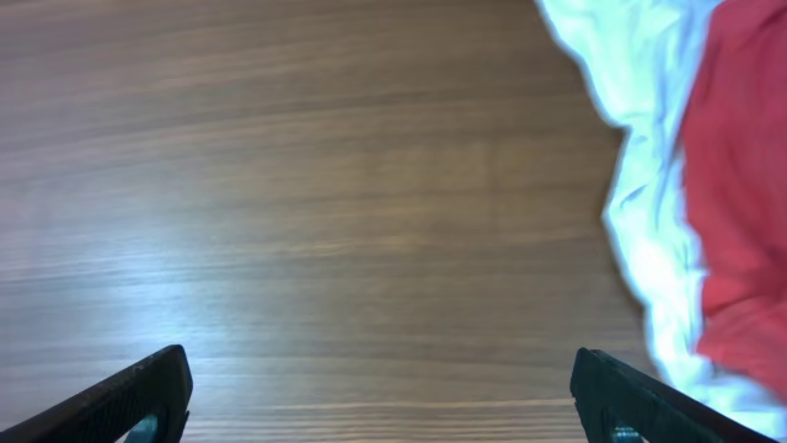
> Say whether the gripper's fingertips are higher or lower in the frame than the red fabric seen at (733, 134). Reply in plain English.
The gripper's fingertips are lower in the frame.
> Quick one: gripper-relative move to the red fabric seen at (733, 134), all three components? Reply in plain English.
Estimate: 11.0 inches to the right, 0.0 inches up and 10.0 inches forward.
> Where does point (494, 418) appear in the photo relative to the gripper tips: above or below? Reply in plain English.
Point (494, 418) appears below the gripper tips in the photo.
